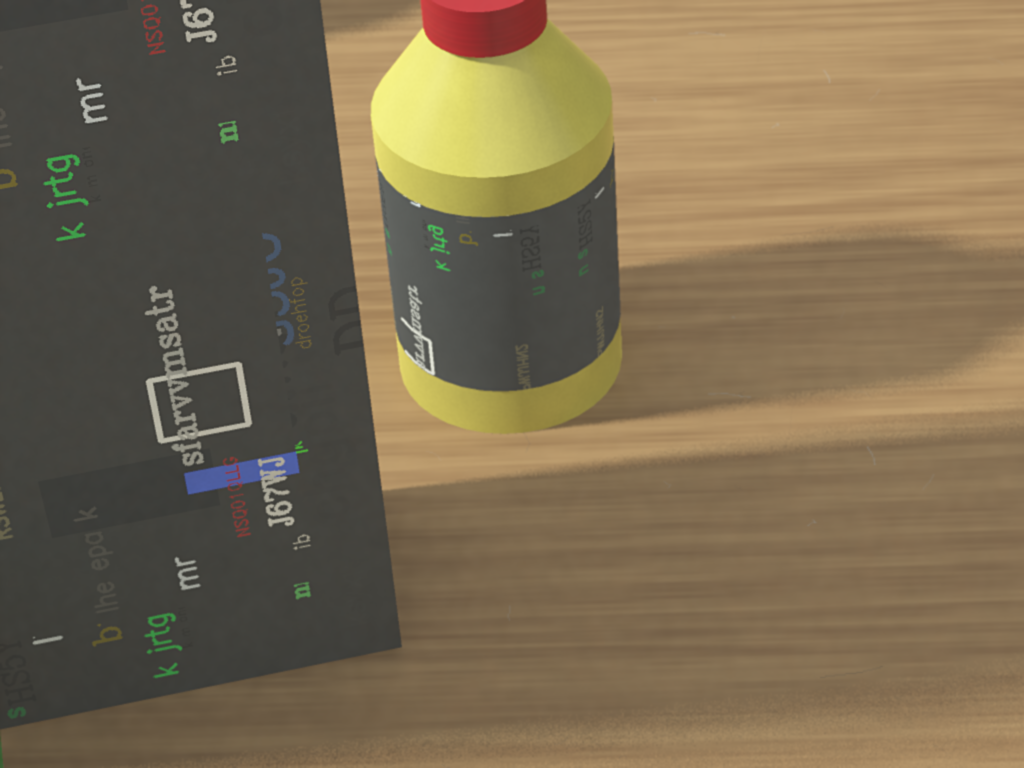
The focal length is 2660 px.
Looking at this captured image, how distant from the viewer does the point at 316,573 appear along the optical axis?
0.612m

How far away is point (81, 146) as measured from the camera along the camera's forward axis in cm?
51.9

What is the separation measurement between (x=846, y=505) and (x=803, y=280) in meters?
0.087

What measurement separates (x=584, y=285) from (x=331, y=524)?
103 mm

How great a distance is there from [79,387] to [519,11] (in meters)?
0.141

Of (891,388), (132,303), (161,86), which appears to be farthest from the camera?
(891,388)

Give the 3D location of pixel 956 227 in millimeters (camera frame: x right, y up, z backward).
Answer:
(124, 44, -739)

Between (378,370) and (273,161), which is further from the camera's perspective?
(378,370)

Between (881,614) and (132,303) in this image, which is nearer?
(132,303)

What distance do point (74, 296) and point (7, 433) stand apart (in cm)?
3.9

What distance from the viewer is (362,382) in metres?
0.576

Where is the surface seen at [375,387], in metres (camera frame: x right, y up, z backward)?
(-0.036, -0.001, -0.704)

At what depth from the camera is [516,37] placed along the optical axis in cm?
62.4

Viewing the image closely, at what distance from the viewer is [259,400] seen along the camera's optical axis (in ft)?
1.880

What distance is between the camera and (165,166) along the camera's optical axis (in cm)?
52.7

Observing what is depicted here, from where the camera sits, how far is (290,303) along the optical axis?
55.7cm

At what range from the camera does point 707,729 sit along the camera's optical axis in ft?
2.007
